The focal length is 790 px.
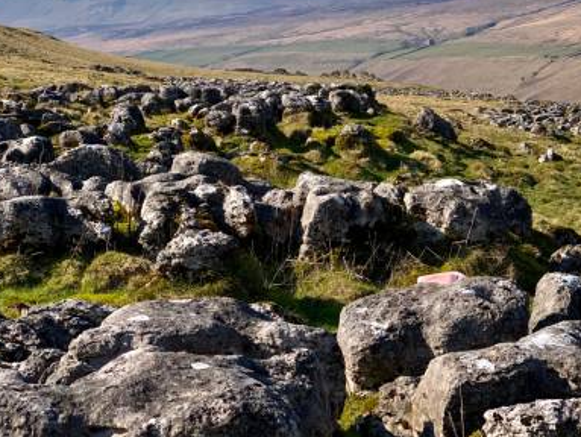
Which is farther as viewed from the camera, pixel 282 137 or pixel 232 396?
pixel 282 137

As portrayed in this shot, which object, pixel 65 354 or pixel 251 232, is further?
pixel 251 232

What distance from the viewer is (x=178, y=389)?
26.8 feet

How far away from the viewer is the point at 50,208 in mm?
22255

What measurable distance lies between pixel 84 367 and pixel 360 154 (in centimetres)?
3328

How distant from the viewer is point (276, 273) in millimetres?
21092

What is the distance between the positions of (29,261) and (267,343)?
11.9m

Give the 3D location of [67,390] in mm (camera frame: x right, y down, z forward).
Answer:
(-2225, 1720, 8243)

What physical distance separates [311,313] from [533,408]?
1213 centimetres

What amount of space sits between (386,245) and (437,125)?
103ft

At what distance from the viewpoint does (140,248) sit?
22.3 meters

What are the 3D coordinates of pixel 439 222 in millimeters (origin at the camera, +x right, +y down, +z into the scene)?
(4462, 116, 23647)

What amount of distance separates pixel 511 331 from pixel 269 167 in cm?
2595

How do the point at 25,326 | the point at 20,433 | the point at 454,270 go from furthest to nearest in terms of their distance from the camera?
1. the point at 454,270
2. the point at 25,326
3. the point at 20,433

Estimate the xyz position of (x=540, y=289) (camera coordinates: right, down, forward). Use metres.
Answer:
(5.23, 1.48, 16.36)

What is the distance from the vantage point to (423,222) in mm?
23618

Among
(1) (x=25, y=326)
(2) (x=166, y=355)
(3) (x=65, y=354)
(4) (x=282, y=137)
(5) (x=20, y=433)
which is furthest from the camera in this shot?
(4) (x=282, y=137)

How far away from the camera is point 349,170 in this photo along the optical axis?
40.5 metres

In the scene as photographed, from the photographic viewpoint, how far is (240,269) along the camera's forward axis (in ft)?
68.2

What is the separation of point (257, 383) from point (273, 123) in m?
40.0

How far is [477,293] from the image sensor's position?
13537mm

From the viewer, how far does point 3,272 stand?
20976 millimetres

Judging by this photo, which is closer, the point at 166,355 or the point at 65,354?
the point at 166,355
